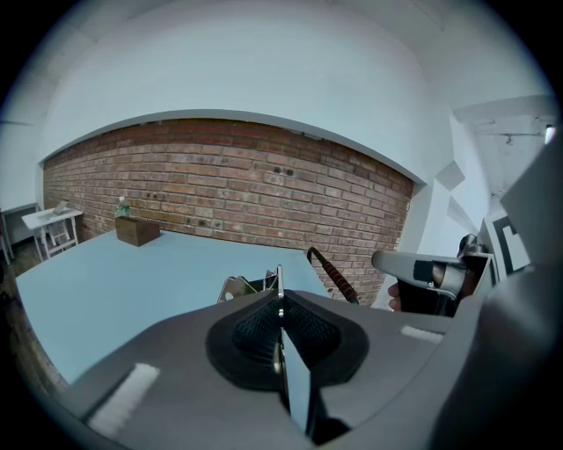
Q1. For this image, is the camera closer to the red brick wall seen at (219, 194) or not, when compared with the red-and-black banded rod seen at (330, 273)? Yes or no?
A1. No.

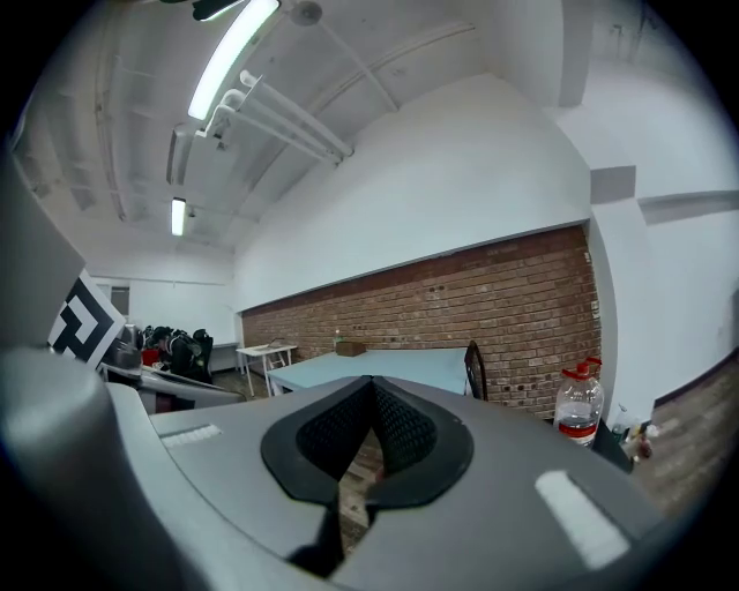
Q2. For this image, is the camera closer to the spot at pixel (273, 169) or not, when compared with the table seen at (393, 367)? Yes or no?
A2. No.

